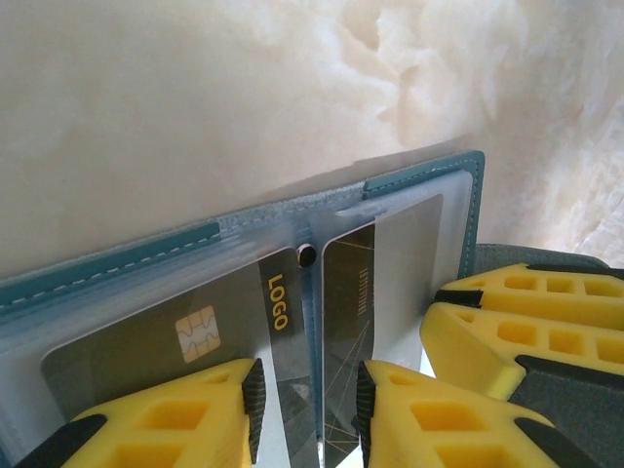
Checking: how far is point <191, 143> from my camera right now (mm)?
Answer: 77 mm
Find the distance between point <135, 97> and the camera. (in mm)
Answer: 69 mm
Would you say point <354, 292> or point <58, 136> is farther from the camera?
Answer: Point <354, 292>
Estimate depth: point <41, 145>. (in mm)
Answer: 62 mm
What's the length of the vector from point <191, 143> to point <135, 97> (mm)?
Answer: 13 mm
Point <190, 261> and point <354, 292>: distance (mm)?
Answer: 45 mm
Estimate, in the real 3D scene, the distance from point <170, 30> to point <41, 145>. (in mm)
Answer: 30 mm
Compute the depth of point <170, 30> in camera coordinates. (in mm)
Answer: 69 mm
